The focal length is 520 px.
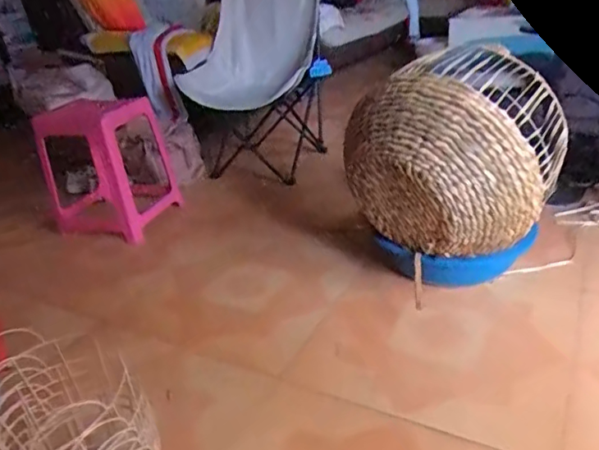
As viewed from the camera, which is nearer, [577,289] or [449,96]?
[449,96]

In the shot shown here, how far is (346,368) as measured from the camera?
3.888ft

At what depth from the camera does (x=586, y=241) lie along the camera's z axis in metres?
1.499

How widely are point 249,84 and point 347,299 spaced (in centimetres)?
133.0

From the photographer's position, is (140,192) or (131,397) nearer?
(131,397)

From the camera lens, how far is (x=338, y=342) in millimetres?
1244

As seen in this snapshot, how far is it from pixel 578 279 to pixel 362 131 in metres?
0.694

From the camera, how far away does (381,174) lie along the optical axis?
1.293 m

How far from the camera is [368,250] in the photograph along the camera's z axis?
4.833 feet

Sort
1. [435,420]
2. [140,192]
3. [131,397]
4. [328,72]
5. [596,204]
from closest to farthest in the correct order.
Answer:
1. [131,397]
2. [435,420]
3. [596,204]
4. [140,192]
5. [328,72]

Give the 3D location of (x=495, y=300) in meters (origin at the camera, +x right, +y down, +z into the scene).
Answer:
(0.504, 0.193, 1.347)

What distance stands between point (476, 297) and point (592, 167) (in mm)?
828

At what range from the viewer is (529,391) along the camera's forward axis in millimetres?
1054

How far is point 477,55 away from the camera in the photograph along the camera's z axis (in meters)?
1.283

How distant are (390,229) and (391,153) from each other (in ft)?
0.813

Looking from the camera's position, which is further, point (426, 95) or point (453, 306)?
point (453, 306)

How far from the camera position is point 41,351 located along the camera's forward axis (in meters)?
0.910

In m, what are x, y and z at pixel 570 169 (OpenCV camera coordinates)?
(0.949, -0.194, 1.832)

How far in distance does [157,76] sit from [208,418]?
156.9 cm

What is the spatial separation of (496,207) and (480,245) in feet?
0.404

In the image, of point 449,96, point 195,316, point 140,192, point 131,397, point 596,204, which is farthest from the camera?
point 140,192

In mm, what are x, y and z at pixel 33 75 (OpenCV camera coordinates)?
(-1232, -689, 2422)

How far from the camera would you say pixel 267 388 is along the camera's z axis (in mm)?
1181
